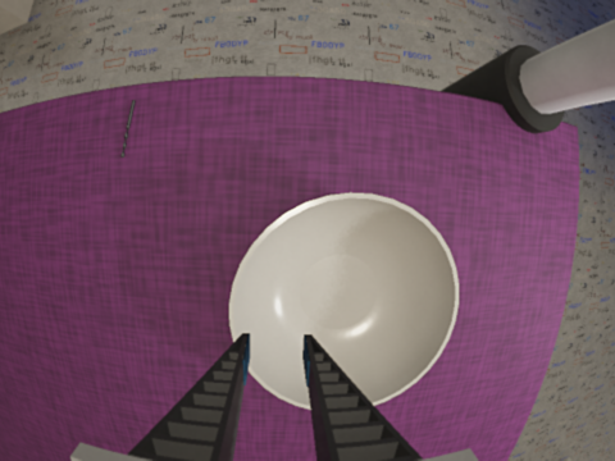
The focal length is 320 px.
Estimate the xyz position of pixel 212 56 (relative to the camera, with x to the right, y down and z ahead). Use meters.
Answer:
(-0.351, -0.662, 1.040)

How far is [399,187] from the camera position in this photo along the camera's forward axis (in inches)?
9.90

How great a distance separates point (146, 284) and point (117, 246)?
4.3cm

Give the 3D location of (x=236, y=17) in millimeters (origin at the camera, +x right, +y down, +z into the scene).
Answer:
(-262, -838, 1026)

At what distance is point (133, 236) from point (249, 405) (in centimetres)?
18.8

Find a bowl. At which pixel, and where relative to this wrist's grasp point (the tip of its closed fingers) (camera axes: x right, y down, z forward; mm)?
(346,295), offset (44, 5, 131)

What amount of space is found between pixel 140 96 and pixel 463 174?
286 millimetres

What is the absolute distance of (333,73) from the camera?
3.563ft

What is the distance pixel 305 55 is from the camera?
1.069 m

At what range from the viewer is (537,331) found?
0.285m

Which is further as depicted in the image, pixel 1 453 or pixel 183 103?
pixel 1 453

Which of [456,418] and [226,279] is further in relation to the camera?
[456,418]

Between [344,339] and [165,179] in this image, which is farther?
[344,339]

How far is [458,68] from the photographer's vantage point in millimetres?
1118

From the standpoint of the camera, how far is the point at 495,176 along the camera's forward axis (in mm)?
258

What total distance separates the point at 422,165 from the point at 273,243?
139 mm

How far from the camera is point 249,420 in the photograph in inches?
10.56

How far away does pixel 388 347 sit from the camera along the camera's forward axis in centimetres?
24.7
